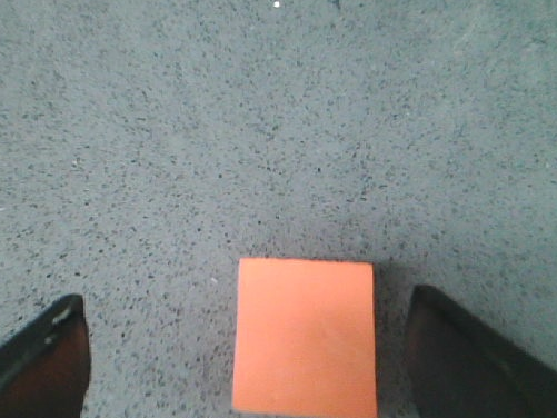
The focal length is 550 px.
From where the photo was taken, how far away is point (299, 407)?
22.4 cm

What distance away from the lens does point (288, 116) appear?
0.345 meters

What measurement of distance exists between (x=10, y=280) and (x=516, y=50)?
34.3 centimetres

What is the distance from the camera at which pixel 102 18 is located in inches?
14.67

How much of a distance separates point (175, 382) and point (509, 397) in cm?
23.0

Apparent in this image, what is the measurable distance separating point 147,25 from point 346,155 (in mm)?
167

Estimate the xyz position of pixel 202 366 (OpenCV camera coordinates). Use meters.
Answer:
(-0.039, 0.081, 0.286)

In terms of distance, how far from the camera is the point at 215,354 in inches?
11.37

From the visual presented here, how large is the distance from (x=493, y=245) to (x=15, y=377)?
28.3cm

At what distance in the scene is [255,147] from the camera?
1.104ft

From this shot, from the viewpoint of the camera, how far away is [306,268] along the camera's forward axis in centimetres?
24.5

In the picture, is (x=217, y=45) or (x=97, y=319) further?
(x=217, y=45)

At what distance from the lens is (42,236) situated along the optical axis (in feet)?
1.020

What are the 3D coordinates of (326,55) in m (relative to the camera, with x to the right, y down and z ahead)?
(0.032, -0.103, 0.364)

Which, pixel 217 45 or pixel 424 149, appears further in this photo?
pixel 217 45

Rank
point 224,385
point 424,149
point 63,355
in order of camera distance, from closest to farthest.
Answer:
point 63,355
point 224,385
point 424,149

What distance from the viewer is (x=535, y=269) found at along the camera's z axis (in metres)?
0.311

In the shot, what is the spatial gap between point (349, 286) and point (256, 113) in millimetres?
146

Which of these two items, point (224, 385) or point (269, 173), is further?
point (269, 173)

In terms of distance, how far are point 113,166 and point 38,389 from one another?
256 millimetres

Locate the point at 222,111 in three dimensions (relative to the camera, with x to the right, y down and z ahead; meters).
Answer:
(-0.036, -0.062, 0.346)

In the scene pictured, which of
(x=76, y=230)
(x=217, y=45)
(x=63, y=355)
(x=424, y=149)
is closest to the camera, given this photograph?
(x=63, y=355)

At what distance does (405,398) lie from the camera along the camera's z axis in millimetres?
284
